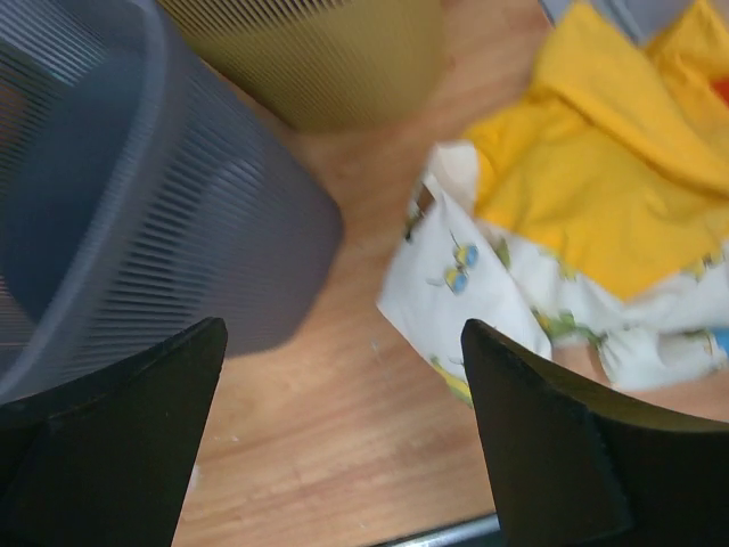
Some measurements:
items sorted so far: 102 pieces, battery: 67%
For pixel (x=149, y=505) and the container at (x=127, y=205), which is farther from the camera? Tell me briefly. That would be the container at (x=127, y=205).
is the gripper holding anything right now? No, the gripper is open with nothing between its fingers.
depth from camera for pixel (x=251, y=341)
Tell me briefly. 39.6 cm.
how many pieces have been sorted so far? 102 pieces have been sorted so far.
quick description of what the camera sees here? A dark open gripper is above a wood-look surface with a grey ribbed bin, a yellowish ribbed bin, and a pile of yellow and white printed fabric.
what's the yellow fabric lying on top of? the white printed cloth
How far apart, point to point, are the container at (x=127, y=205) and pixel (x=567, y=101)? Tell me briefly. Looks like 34.7 cm.
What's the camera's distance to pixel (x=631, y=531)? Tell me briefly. It's 6.2 cm away.
